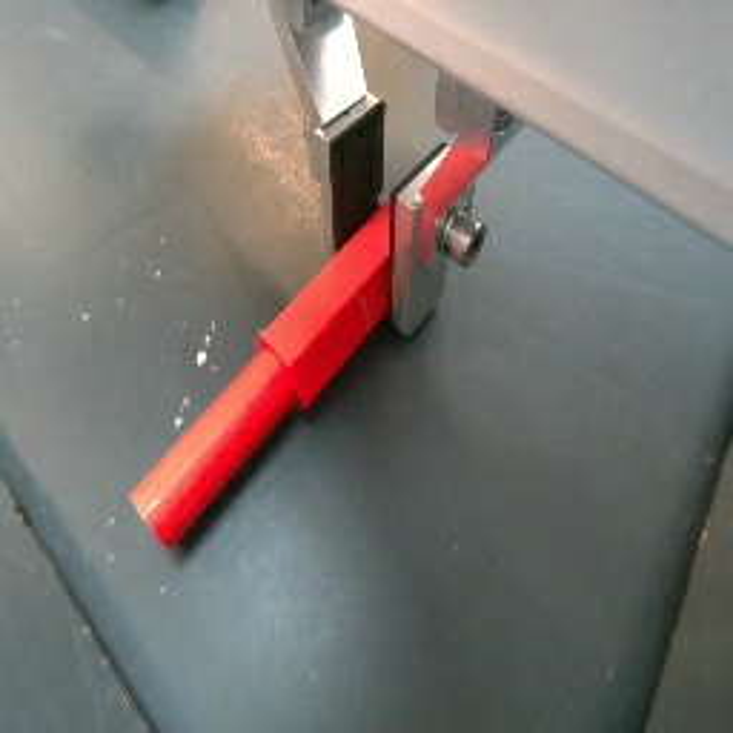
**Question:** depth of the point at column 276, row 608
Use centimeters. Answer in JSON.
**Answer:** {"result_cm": 11.5}

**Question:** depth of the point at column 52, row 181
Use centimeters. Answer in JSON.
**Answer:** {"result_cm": 17.5}

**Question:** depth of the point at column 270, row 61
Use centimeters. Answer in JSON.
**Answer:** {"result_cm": 20.5}

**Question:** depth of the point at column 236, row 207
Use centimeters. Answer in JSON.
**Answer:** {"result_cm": 16.9}

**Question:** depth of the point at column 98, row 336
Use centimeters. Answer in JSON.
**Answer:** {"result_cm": 14.7}

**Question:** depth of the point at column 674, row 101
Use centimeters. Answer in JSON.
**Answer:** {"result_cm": 5.5}

